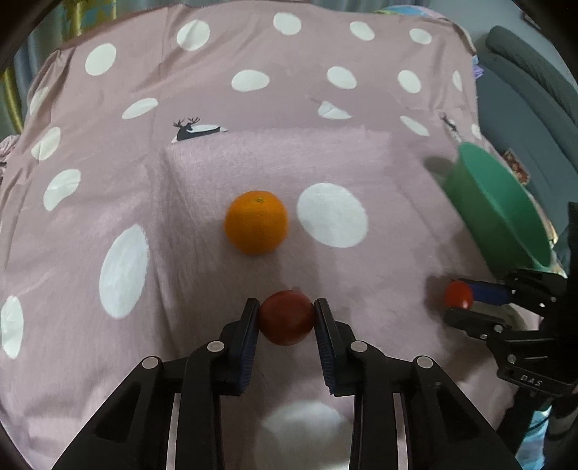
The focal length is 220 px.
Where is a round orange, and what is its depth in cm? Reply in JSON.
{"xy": [256, 222], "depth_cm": 14.4}
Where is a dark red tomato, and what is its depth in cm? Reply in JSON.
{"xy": [287, 319], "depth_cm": 10.4}
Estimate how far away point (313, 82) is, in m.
0.345
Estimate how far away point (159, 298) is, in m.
0.116
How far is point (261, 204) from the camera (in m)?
0.146
